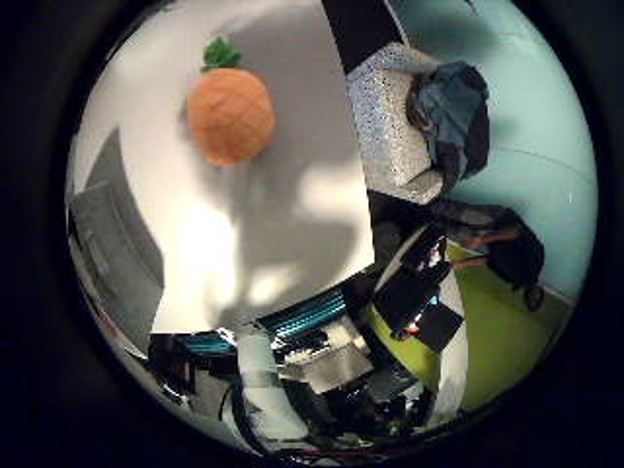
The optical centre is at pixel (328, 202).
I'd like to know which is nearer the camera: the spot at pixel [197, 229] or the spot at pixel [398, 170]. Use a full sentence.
Of the spot at pixel [197, 229] and the spot at pixel [398, 170], the camera is closer to the spot at pixel [197, 229].
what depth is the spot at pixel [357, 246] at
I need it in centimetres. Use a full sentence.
The image puts the spot at pixel [357, 246] at a depth of 28.6 cm.
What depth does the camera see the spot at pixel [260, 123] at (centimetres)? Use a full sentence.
The spot at pixel [260, 123] has a depth from the camera of 11.3 cm.
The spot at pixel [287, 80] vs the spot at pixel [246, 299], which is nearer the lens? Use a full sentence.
Looking at the spot at pixel [287, 80] and the spot at pixel [246, 299], the camera sits closer to the spot at pixel [287, 80].
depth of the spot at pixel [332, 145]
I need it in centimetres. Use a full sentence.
Looking through the camera, the spot at pixel [332, 145] is about 21.4 cm away.
